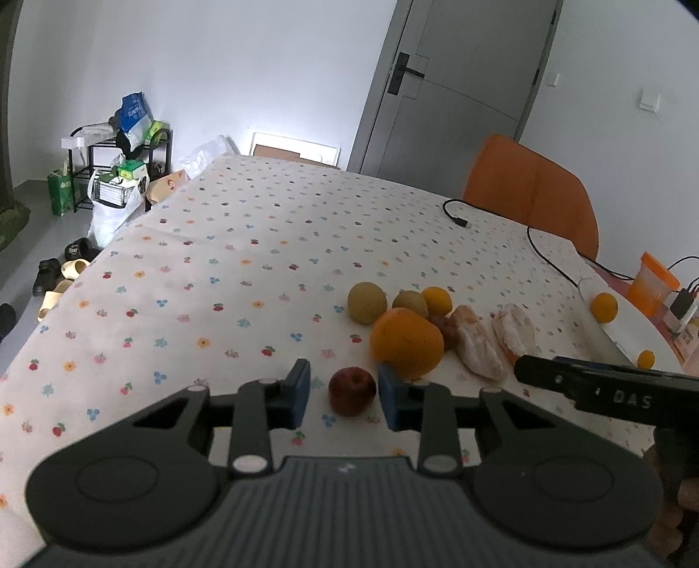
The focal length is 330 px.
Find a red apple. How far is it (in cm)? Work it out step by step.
Position in the image: (351, 389)
Edges: (352, 366), (352, 417)
Size in pixels = 417 - 366 = 51 px
Real size: about 2.5 cm
Depth = focal length * real size / size in pixels = 330 * 2.5 / 51 = 16.2 cm
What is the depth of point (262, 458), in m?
0.062
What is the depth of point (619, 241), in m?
0.861
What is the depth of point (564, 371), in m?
0.154
